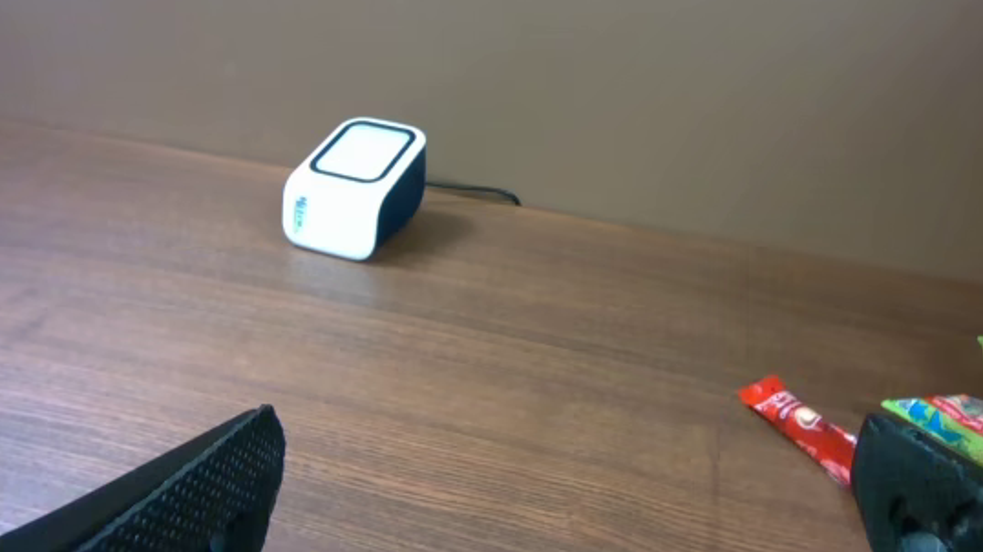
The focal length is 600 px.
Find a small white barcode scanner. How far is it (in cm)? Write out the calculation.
Location: (351, 198)
Edges: (300, 246), (417, 130)
Size in pixels = √((417 - 300)² + (246 - 130)²) = 165 px
True size ≈ 14.4 cm
Depth = focal length × true size / size in pixels = 600 × 14.4 / 165 = 52.4 cm
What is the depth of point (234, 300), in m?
0.430
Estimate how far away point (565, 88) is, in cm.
58.4
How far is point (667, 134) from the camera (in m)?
0.587
